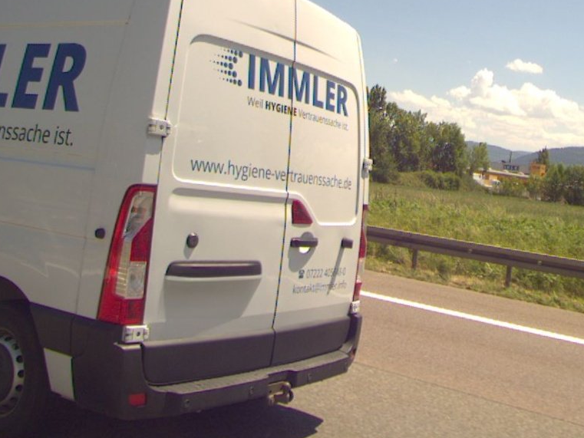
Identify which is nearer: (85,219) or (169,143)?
(169,143)

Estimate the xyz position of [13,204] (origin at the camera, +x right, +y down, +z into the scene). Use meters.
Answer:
(-1.36, -0.08, 3.93)

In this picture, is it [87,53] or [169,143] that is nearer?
[169,143]

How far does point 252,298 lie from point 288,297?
0.48 ft

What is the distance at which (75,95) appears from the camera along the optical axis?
374 centimetres

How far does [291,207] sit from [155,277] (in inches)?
29.0

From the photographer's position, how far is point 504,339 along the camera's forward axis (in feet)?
28.3

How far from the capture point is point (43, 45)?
3.97m

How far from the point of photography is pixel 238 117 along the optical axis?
3.13 m

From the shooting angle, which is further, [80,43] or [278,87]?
[80,43]

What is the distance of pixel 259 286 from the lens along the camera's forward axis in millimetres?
2951

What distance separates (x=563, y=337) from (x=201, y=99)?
772cm

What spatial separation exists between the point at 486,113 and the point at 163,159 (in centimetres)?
194

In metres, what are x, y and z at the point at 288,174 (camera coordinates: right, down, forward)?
(-0.01, -0.17, 2.94)

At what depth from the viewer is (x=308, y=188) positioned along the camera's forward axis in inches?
116

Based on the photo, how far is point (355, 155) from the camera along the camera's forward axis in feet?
10.4

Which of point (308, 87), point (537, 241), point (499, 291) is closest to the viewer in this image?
point (308, 87)

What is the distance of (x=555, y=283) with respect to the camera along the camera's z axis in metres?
14.5

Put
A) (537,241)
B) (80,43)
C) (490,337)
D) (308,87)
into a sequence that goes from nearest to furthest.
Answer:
1. (308,87)
2. (80,43)
3. (490,337)
4. (537,241)

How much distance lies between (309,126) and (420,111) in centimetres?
87

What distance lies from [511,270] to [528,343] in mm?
4905

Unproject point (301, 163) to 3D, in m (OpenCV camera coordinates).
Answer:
(0.04, -0.21, 2.94)

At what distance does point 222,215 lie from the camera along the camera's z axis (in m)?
3.09
